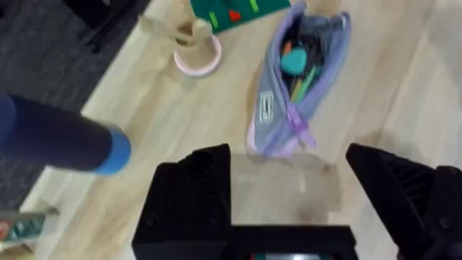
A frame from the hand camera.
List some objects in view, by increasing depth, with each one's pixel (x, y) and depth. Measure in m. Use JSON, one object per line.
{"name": "dark blue bottle", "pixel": [30, 131], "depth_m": 0.248}
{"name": "gray pencil case", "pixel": [278, 125], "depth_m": 0.324}
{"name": "green pen", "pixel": [305, 84], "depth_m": 0.382}
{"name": "teal round object", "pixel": [293, 63], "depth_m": 0.383}

